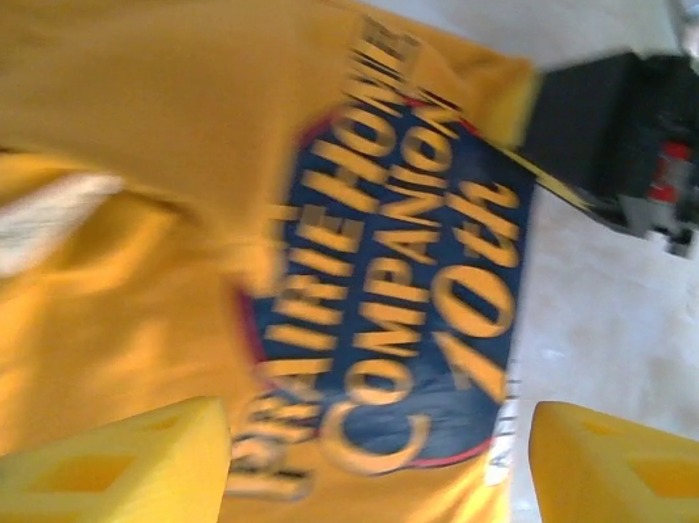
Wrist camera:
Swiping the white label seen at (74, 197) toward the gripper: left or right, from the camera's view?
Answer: right
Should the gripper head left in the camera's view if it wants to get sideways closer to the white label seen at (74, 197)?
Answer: yes
